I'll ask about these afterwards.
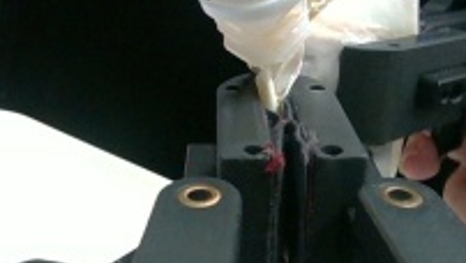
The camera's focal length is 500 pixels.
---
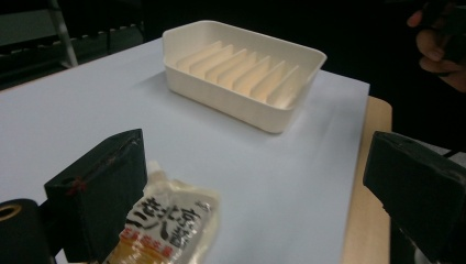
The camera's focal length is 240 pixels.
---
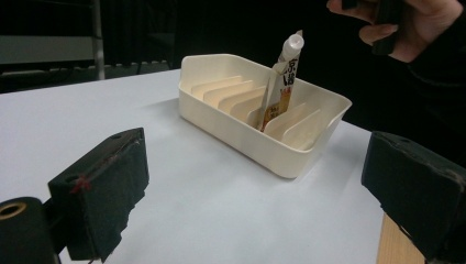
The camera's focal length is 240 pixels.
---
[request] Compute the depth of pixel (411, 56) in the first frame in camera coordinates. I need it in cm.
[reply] 11.8 cm
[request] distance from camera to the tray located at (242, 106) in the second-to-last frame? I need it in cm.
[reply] 34.2 cm
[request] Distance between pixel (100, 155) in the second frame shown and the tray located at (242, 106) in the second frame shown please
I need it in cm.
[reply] 28.0 cm
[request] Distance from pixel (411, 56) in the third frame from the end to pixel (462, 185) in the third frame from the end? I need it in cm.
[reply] 11.5 cm
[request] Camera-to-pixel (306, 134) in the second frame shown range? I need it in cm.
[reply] 36.2 cm
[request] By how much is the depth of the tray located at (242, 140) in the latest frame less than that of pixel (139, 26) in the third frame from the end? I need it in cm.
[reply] 84.6 cm
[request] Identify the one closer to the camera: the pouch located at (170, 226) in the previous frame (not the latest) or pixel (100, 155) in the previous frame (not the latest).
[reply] pixel (100, 155) in the previous frame (not the latest)
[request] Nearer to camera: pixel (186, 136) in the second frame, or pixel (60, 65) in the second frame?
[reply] pixel (186, 136) in the second frame
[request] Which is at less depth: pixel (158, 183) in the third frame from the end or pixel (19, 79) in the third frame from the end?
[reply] pixel (158, 183) in the third frame from the end
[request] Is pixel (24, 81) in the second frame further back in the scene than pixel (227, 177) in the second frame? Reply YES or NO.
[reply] YES
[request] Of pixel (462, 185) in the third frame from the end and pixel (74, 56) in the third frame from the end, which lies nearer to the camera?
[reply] pixel (462, 185) in the third frame from the end
